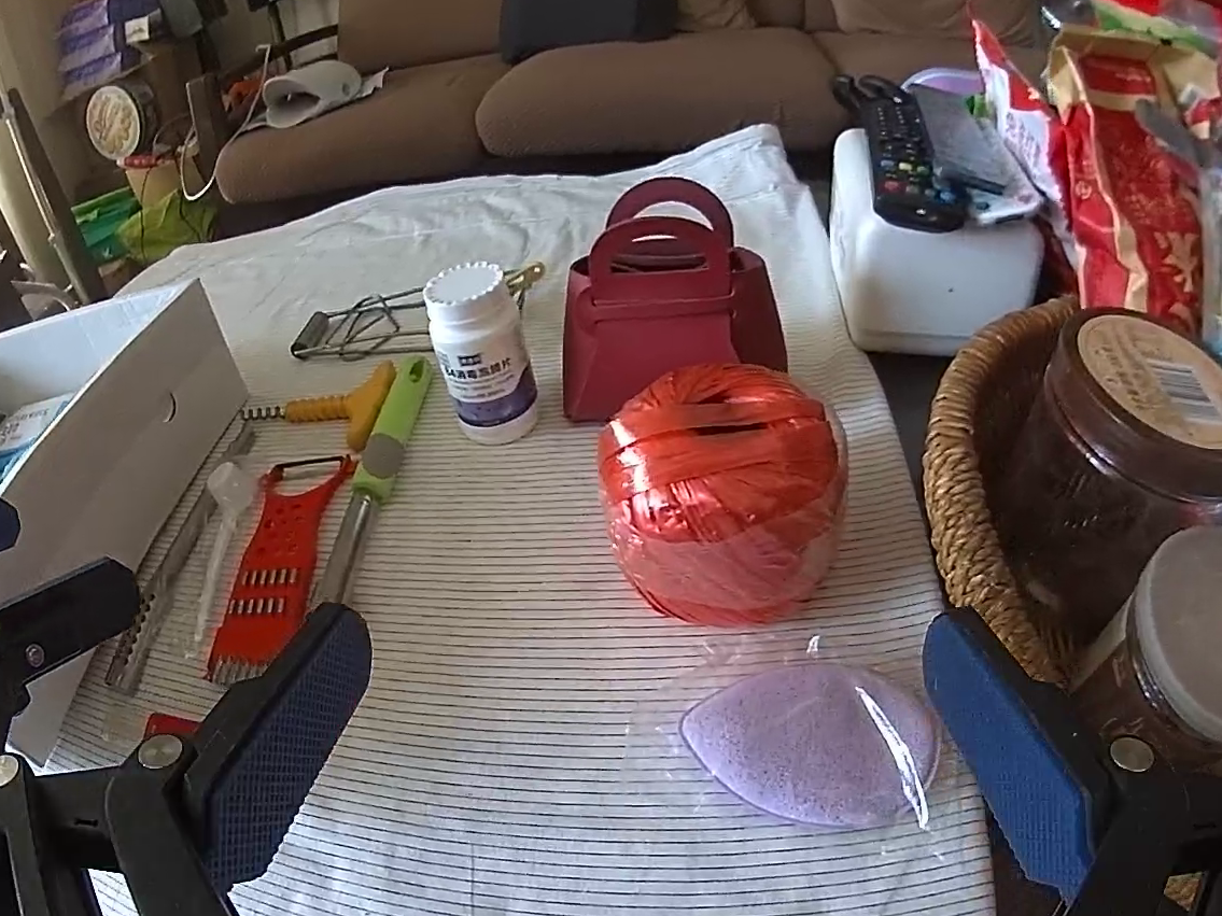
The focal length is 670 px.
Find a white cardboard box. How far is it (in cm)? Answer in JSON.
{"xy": [150, 369], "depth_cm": 32.5}
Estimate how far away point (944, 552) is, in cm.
19.8
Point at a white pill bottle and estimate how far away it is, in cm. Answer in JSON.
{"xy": [473, 310], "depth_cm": 31.5}
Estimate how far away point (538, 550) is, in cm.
30.9
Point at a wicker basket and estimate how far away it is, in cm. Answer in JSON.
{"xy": [981, 403], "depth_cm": 25.4}
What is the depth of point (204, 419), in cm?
37.8
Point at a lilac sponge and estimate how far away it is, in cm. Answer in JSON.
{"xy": [813, 743], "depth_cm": 20.7}
